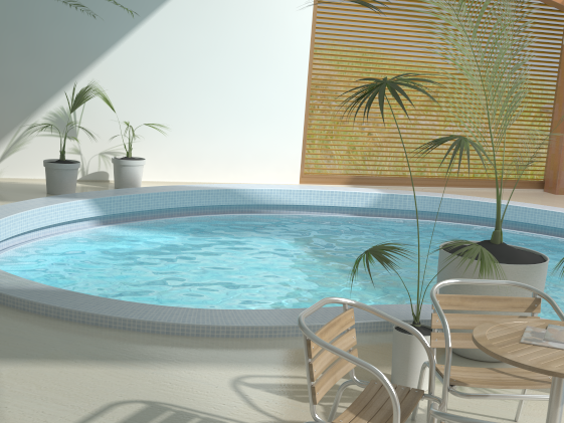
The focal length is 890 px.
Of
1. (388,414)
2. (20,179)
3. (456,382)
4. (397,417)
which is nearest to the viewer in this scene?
(397,417)

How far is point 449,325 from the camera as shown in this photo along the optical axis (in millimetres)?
4246

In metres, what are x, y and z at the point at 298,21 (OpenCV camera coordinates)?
(0.21, -2.50, 11.81)

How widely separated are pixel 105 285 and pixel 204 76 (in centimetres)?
474

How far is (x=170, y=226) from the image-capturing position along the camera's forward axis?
10.1 m

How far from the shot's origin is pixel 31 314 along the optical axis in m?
5.65

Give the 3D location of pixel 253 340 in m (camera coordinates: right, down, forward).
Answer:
(-0.17, 0.80, 5.48)

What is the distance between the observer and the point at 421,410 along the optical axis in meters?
4.56

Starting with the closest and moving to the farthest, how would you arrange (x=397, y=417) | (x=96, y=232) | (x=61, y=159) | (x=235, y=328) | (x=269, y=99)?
1. (x=397, y=417)
2. (x=235, y=328)
3. (x=96, y=232)
4. (x=61, y=159)
5. (x=269, y=99)

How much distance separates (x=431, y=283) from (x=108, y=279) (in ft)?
9.80

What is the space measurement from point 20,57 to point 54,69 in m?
0.42

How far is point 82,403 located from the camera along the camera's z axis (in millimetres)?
4321

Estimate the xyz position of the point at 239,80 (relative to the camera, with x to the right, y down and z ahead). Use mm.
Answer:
(-552, -1702, 11684)

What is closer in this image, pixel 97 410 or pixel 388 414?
pixel 388 414

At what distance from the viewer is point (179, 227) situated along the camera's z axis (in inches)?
397

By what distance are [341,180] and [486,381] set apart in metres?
8.70

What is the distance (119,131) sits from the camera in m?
11.3

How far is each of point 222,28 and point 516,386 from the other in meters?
8.32

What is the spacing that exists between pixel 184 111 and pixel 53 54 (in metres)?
1.76

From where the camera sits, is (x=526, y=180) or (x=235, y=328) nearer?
(x=235, y=328)

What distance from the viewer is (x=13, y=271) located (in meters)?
7.65

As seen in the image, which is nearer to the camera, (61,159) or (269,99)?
(61,159)

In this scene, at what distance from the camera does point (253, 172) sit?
12.0m
